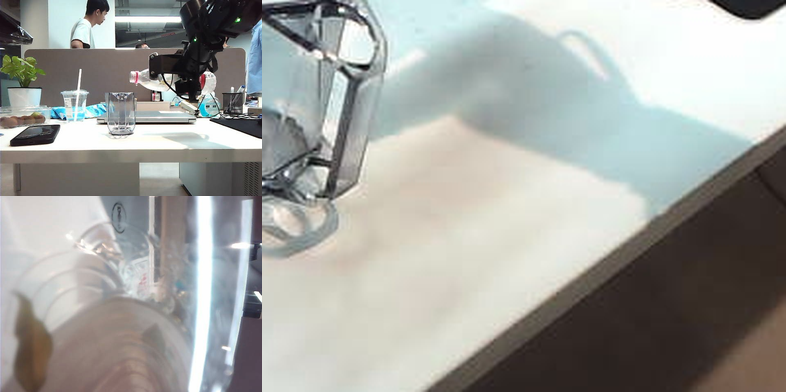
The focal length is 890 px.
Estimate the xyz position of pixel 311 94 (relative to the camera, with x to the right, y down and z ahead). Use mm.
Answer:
(-78, -37, 320)

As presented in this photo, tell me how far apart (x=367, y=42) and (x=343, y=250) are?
0.087m

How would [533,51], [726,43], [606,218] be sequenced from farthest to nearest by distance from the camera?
1. [726,43]
2. [533,51]
3. [606,218]

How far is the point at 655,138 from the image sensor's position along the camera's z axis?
1.449ft

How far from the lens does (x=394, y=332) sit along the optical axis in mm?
331

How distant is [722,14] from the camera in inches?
21.12

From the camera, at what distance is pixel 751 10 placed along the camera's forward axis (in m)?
0.543

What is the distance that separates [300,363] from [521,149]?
0.492 feet

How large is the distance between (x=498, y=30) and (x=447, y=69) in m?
0.049

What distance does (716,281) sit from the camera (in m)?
1.419

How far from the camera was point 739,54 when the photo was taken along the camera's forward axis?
511 millimetres

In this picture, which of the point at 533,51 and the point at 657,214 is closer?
the point at 657,214

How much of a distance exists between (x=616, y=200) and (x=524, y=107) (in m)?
0.068

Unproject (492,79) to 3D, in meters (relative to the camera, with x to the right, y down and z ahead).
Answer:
(-0.015, -0.058, 0.444)

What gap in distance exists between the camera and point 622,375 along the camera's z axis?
126.0cm

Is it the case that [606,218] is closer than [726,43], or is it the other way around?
[606,218]

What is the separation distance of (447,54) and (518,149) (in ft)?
0.241

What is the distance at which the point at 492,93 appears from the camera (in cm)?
43.6

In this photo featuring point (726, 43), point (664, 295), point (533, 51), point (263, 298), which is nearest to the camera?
point (263, 298)

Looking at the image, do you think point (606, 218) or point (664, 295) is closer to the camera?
point (606, 218)

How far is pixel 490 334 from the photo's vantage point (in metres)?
0.340

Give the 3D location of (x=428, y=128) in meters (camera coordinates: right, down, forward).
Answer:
(-0.044, -0.031, 0.409)

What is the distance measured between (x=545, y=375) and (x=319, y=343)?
934 mm
